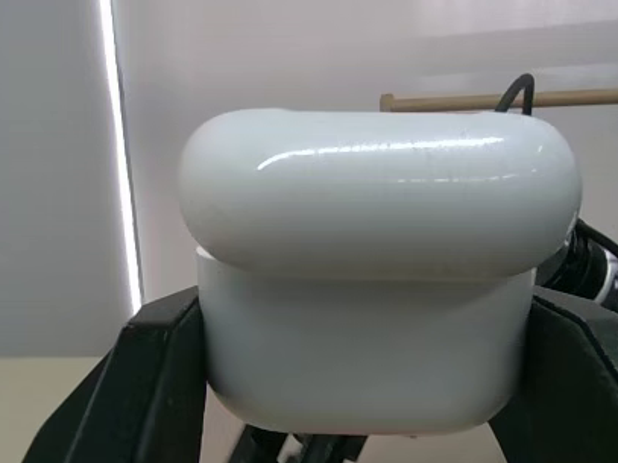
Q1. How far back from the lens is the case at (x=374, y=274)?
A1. Around 0.079 metres

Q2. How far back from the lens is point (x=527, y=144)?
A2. Around 0.076 metres

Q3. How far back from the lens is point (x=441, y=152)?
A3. Around 0.076 metres

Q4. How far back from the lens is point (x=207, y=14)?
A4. Around 0.936 metres

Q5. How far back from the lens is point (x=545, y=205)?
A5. Around 0.074 metres

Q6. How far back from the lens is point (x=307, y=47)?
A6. Around 0.950 metres

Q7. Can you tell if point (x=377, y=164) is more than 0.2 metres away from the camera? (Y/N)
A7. N

